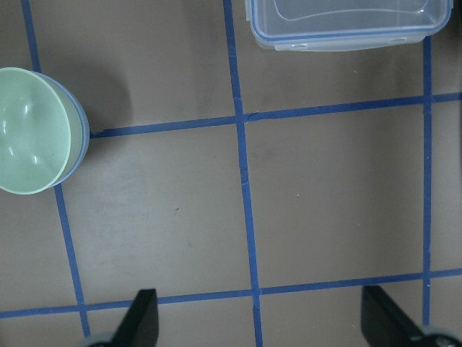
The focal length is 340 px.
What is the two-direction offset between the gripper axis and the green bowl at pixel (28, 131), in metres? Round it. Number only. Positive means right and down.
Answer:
(-0.27, -0.08)
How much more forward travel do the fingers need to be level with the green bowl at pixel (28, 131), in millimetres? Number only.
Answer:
268
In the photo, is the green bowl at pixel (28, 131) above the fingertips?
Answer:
yes
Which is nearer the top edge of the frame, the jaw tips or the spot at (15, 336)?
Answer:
the jaw tips
